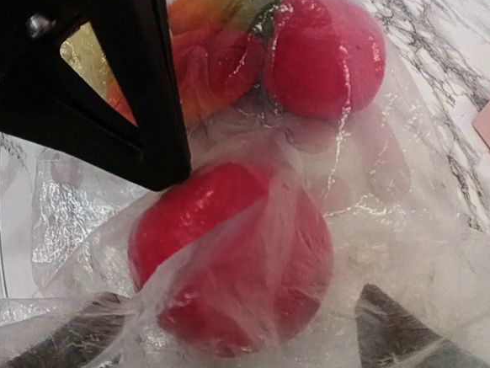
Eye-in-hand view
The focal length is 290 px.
Question: With depth held fixed, what translation aligns the gripper with the red fruit at 326,61? Use a full sentence.
Answer: The lateral and vertical move bringing the gripper in line with the red fruit at 326,61 is 43 millimetres right and 74 millimetres up.

Question: How far forward is the red fruit at 326,61, measured from the fingertips along where the gripper points? Use a full sentence.
Answer: In the pointing direction, the distance still to close between the jaws and the red fruit at 326,61 is 79 millimetres.

